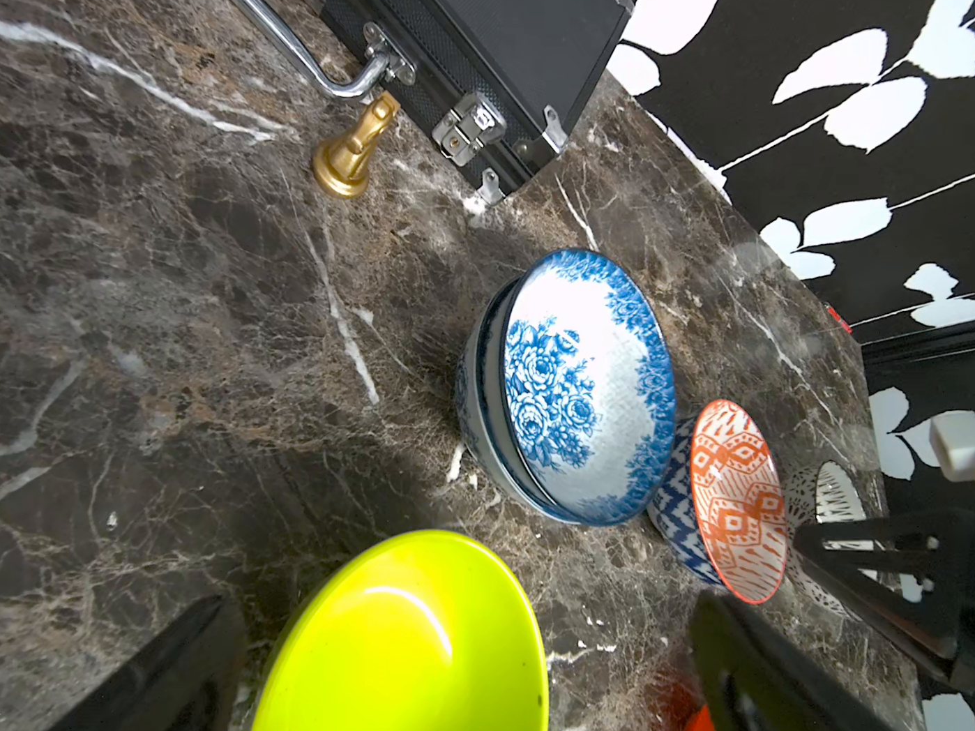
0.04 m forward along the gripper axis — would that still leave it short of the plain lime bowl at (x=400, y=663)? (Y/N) Y
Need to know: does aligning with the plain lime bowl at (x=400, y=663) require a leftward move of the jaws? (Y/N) Y
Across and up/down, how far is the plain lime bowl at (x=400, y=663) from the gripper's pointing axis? 0.028 m to the left and 0.109 m down
